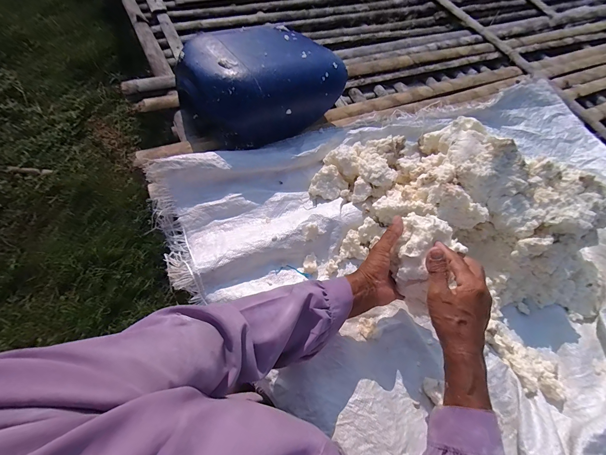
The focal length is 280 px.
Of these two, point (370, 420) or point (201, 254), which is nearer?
point (370, 420)

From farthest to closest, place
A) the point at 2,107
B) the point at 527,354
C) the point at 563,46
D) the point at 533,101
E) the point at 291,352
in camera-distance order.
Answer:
1. the point at 2,107
2. the point at 563,46
3. the point at 533,101
4. the point at 527,354
5. the point at 291,352

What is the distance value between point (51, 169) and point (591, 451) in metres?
1.929

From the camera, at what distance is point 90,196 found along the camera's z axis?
1.337 metres

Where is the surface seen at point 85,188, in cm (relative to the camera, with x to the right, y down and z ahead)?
(-102.2, -18.3, 133.8)

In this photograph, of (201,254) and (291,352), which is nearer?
(291,352)

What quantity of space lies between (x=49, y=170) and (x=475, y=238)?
1.729m

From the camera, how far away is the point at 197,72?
21.70 inches

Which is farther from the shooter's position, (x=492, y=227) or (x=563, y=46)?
(x=563, y=46)

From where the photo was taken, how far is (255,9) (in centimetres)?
97.7

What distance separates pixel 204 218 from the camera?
56.0cm

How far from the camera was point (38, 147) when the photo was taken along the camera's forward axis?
4.488ft

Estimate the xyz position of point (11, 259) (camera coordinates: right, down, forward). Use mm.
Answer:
(-1093, 118, 1064)

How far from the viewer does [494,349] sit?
50.1 cm

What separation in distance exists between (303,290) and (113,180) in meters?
1.462

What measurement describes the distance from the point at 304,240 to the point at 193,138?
36.6 cm

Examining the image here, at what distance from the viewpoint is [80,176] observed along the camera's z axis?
1.365 m

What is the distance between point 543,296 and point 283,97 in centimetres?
64.7

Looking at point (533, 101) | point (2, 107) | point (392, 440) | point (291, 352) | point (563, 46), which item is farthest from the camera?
point (2, 107)

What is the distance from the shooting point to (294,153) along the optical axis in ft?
2.039

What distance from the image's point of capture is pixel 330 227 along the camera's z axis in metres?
0.564

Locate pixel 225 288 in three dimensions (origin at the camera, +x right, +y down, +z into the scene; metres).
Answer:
(-0.136, 0.108, 0.497)

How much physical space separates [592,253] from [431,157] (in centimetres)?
39.9
